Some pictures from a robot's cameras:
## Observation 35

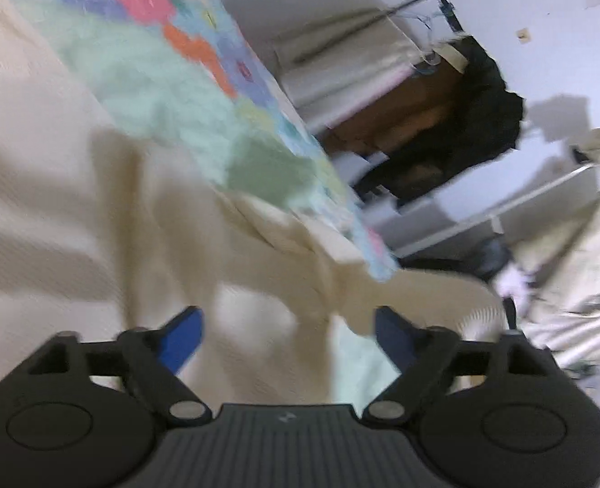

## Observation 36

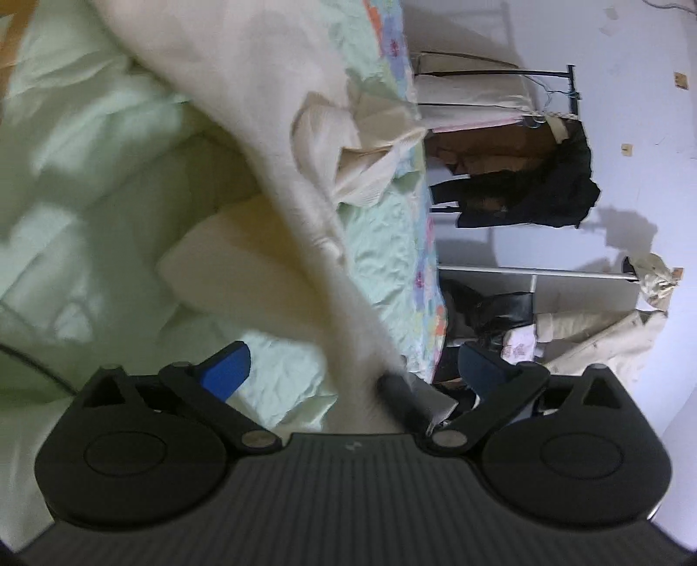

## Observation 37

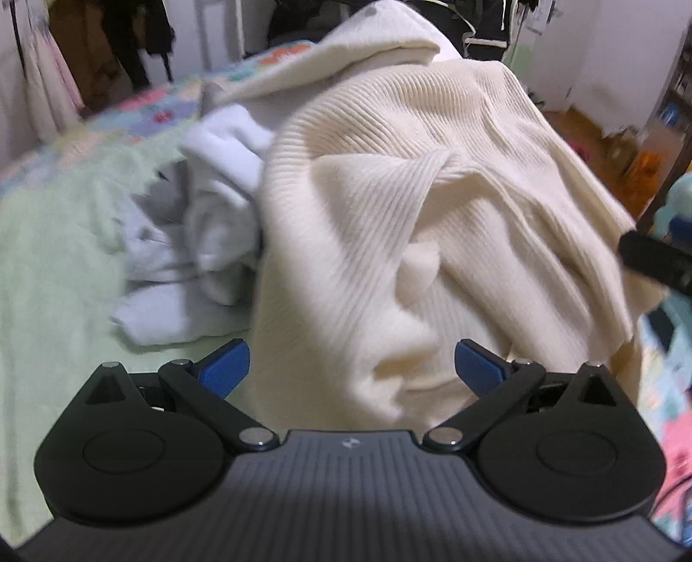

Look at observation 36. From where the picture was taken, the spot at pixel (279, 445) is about 6.3cm away.
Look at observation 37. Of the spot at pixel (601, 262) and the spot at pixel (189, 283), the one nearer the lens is the spot at pixel (601, 262).
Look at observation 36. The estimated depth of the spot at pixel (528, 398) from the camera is 7.4cm.
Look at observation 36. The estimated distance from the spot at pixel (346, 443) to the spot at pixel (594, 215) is 162.2cm.
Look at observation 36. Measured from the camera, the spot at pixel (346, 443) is 6.3cm away.
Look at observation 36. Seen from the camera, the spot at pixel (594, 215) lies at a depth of 119.0cm.
